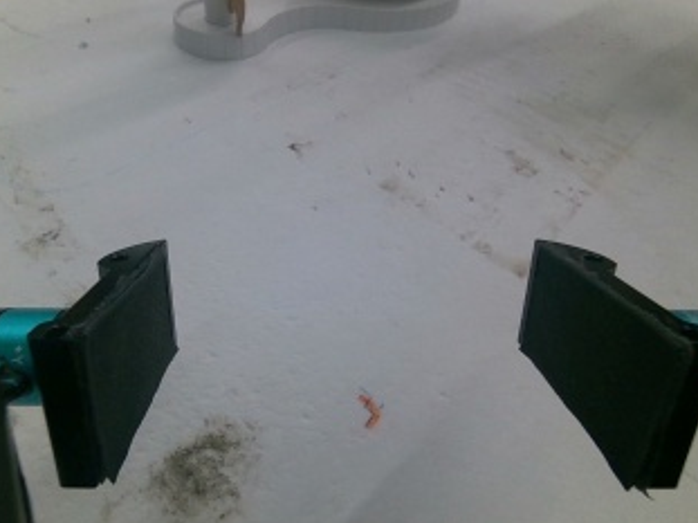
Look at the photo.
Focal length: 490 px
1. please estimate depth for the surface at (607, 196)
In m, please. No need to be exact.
0.25 m
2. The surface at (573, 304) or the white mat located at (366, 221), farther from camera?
The white mat located at (366, 221)
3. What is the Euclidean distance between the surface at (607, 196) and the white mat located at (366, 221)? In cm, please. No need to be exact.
13 cm
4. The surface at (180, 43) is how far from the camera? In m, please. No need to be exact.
0.29 m
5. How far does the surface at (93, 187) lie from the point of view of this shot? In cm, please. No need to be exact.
20 cm
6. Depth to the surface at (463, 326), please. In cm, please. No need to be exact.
18 cm
